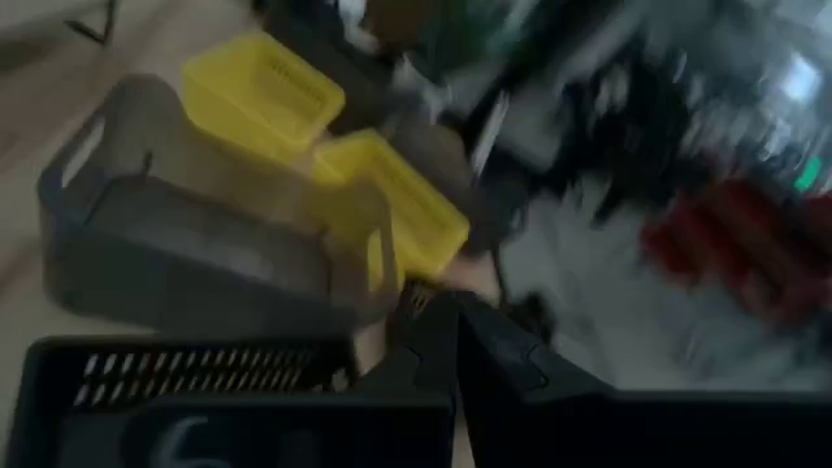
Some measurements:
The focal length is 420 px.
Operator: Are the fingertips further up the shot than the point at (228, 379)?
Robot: Yes.
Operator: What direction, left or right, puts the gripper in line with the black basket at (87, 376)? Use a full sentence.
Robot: Compared with the jaws, the black basket at (87, 376) is off to the left.
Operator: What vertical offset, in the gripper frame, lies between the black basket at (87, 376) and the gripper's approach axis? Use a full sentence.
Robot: The gripper-frame vertical offset from the gripper line to the black basket at (87, 376) comes out to 7.0 cm down.
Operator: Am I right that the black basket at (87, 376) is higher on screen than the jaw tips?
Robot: No.
